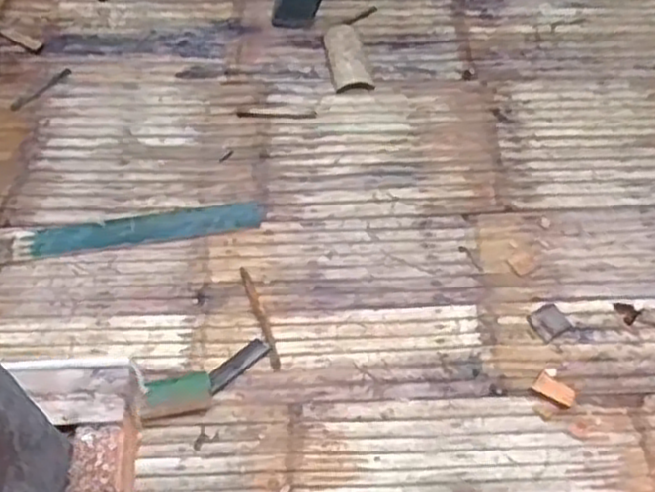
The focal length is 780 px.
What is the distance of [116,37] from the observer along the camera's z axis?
1.499m

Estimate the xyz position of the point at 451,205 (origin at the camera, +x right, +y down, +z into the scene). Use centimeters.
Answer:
(20.6, -6.6, 129.3)

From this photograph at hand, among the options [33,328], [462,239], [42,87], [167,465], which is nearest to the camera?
[167,465]

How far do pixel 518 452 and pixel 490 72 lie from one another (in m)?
0.760

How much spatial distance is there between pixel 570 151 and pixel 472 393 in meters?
0.521

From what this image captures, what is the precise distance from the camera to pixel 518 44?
1.550 m

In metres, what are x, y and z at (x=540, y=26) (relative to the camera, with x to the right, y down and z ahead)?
(0.431, -0.444, 1.577)

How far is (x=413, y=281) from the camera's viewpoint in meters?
1.200

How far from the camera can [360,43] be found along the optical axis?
1.504 meters

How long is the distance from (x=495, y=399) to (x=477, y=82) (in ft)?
2.136

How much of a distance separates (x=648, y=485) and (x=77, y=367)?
782 millimetres

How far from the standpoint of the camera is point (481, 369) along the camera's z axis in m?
1.119

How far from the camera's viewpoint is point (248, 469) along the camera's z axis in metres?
1.031

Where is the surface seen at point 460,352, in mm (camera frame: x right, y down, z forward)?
(193, 154, 1133)

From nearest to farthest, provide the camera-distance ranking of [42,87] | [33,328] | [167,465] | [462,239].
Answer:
1. [167,465]
2. [33,328]
3. [462,239]
4. [42,87]

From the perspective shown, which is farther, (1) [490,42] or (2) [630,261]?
(1) [490,42]

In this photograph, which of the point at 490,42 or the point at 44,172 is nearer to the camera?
the point at 44,172

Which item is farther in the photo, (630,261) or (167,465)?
(630,261)

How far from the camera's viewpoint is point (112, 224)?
1.225 metres

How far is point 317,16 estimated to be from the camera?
1536mm

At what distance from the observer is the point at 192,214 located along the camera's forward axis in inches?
49.38

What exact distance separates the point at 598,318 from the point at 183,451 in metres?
0.636

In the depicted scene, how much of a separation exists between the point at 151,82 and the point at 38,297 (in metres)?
0.476
